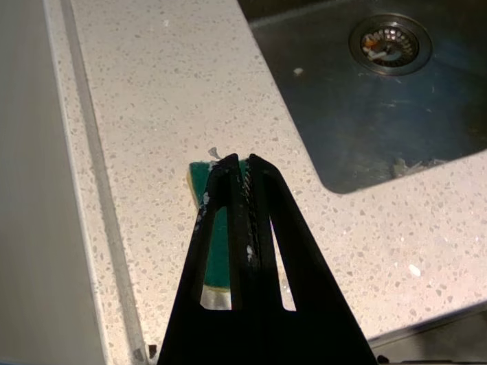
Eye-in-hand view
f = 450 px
**Question:** Compute the depth of the round drain in camera coordinates. (in inches)
**Answer:** 25.8 in.

**Question:** the round drain how wide
(in inches)
**Answer:** 4.7 in.

